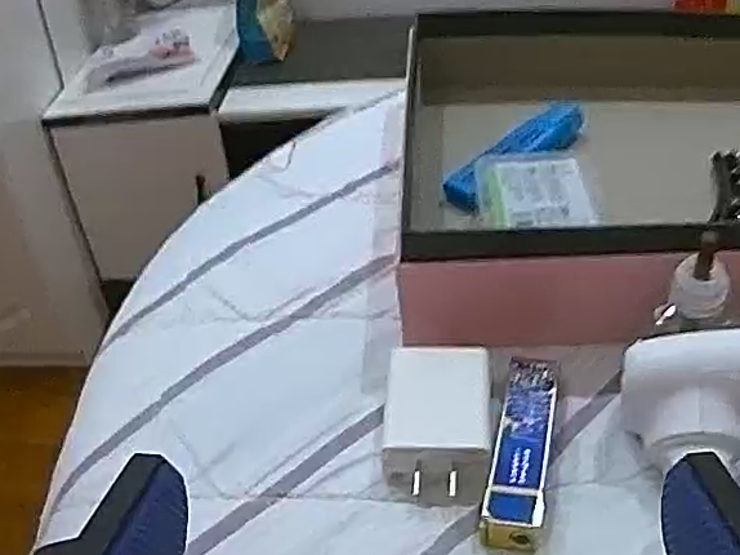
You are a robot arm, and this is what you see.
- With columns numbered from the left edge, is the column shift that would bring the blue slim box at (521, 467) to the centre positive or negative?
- negative
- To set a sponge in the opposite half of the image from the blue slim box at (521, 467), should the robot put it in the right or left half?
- left
